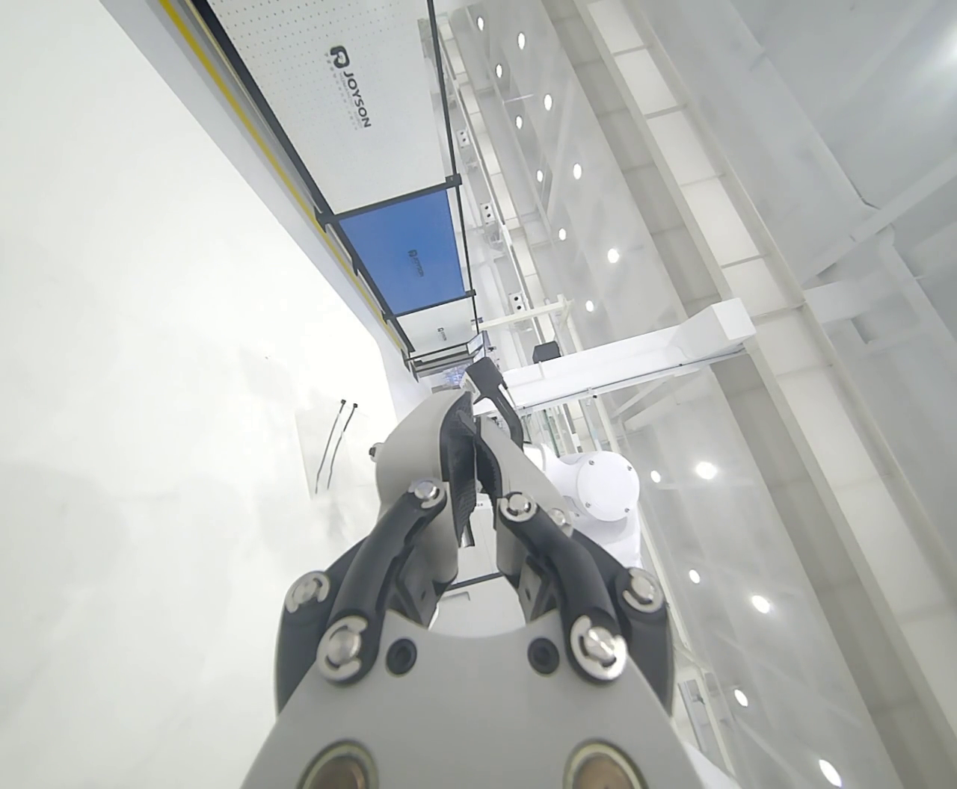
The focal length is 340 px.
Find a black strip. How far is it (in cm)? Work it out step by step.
Position in the image: (450, 181)
Opposite edges: (336, 220), (461, 178)
Apparent span = sqrt((461 - 336)**2 + (220 - 178)**2) = 132 px
Actual span ~ 81.7 cm
Distance from the camera = focal length * actual span / apparent span = 340 * 81.7 / 132 = 210.4 cm
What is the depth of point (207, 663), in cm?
18.3
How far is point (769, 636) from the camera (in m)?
3.138
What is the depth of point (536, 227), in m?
5.223
